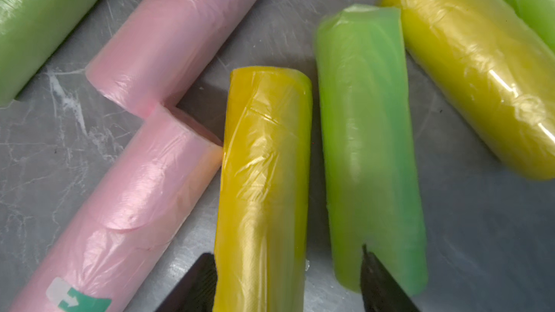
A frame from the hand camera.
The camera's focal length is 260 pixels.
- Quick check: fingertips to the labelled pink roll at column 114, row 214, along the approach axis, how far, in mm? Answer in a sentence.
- Projected onto the approach axis, the distance from the fingertips to the labelled pink roll at column 114, row 214 comes to 30 millimetres.
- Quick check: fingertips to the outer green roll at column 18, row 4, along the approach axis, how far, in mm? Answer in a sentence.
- Projected onto the approach axis, the distance from the fingertips to the outer green roll at column 18, row 4 comes to 105 millimetres.
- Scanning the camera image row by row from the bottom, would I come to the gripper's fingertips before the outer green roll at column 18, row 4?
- Yes.
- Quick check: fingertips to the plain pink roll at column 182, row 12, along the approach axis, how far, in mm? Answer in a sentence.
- Projected onto the approach axis, the distance from the fingertips to the plain pink roll at column 182, row 12 comes to 91 millimetres.
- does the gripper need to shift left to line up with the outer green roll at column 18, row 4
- yes
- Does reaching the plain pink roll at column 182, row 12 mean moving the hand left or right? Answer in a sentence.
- The plain pink roll at column 182, row 12 is positioned to the gripper's left.
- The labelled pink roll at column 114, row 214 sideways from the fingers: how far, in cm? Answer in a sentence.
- Measured sideways from the fingers, the position of the labelled pink roll at column 114, row 214 is 8.6 centimetres to the left.
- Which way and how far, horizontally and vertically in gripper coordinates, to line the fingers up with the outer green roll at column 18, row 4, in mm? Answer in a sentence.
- The in-plane displacement from the gripper axis to the outer green roll at column 18, row 4 amounts to 165 millimetres to the left and 77 millimetres up.
